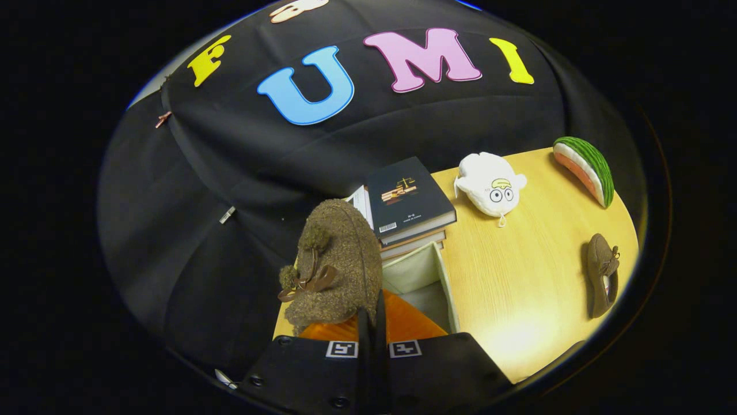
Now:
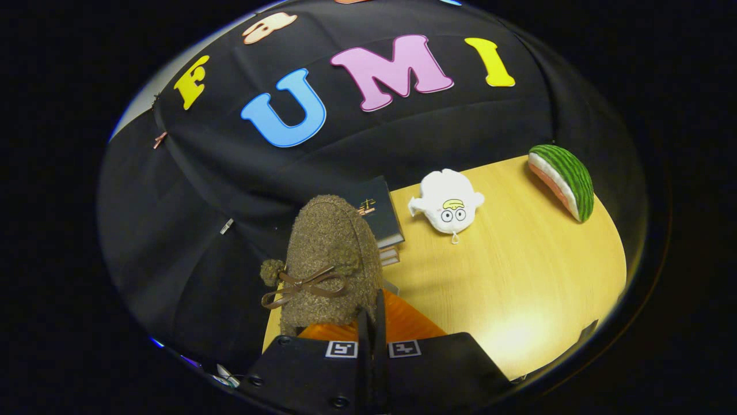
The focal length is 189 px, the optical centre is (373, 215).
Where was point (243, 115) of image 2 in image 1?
[259, 90]
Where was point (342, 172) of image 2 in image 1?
[365, 156]
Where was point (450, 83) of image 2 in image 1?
[479, 74]
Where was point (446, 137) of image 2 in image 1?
[473, 125]
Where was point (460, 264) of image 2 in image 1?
[510, 248]
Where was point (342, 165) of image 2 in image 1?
[366, 147]
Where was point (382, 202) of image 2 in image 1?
[423, 180]
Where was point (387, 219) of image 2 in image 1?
[435, 197]
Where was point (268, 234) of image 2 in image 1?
[273, 225]
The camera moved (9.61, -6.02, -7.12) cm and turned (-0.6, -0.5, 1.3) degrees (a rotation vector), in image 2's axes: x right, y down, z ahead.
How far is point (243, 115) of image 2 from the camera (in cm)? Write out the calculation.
Same point in image 1: (259, 90)
Lens distortion: too large to triangulate
Depth ≈ 49.6 cm
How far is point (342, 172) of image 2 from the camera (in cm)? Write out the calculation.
Same point in image 1: (365, 156)
Lens distortion: too large to triangulate
Depth ≈ 73.7 cm
